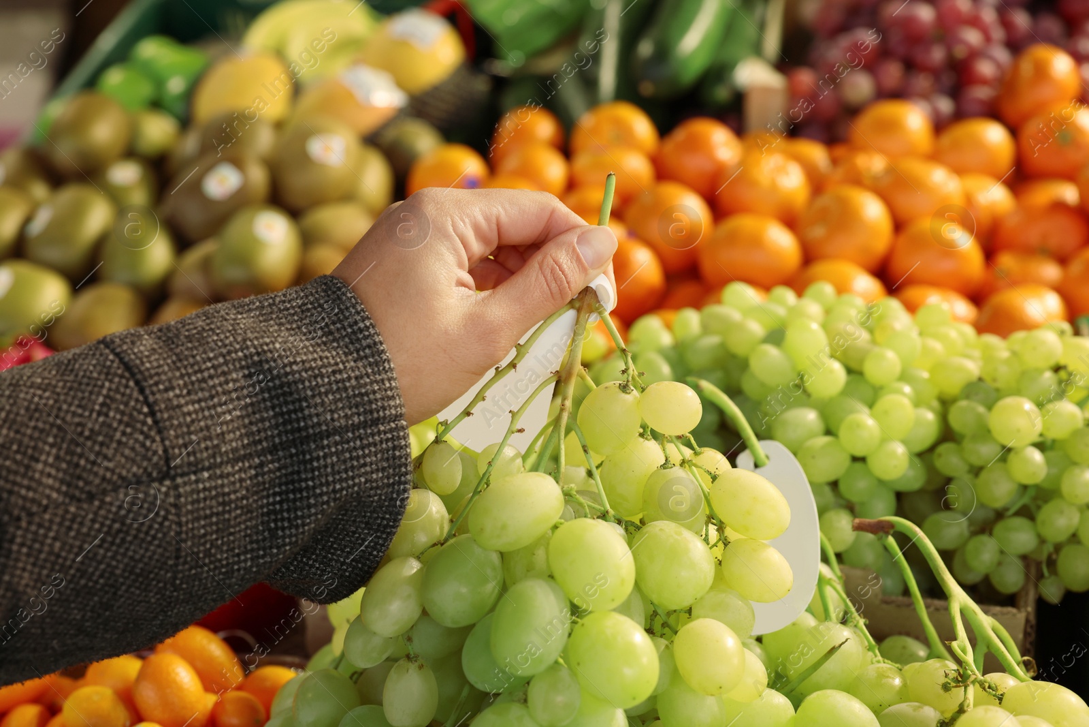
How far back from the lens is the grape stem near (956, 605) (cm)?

37.0 cm

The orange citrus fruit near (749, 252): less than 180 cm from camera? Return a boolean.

True

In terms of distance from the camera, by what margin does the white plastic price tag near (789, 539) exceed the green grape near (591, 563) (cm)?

5.5 cm

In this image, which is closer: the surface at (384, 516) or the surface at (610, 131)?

The surface at (384, 516)

